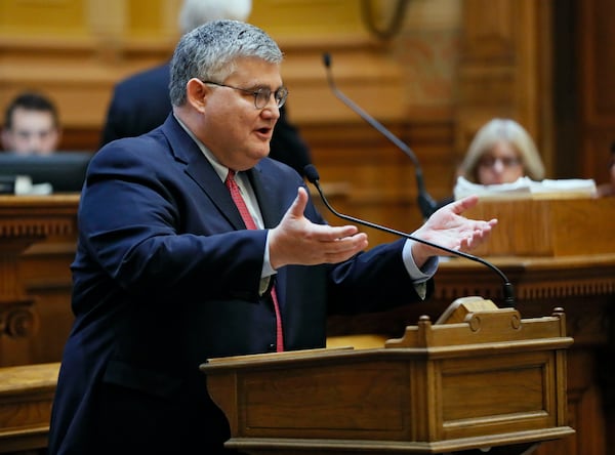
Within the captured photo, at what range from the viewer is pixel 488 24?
1345 cm

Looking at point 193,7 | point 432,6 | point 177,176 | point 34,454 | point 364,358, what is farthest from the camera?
point 432,6

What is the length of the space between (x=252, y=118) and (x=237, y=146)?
9 cm

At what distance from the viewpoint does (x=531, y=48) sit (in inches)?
533

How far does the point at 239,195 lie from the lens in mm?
5816

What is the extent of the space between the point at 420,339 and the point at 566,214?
292 cm

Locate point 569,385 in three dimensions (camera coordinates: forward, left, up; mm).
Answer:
(7437, -782, -473)

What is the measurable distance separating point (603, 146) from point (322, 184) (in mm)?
1910

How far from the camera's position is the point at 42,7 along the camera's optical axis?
13875mm

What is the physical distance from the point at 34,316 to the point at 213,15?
1452 mm

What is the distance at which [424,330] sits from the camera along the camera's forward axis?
15.0 feet

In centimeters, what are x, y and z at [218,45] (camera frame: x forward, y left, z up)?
(558, 20, 41)

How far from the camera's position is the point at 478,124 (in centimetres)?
1345

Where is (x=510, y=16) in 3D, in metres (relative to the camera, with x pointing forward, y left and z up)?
(13.43, -1.10, 1.14)

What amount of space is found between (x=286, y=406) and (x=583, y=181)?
3.17 m

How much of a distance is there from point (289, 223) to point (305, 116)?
9.10m

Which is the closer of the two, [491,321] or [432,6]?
[491,321]

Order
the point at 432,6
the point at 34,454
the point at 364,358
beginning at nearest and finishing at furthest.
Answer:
the point at 364,358 < the point at 34,454 < the point at 432,6

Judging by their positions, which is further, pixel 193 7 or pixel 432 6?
pixel 432 6

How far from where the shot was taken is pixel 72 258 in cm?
981

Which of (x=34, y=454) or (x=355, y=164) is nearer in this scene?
(x=34, y=454)

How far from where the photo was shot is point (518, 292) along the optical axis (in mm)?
7125

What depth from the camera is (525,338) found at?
4914 millimetres
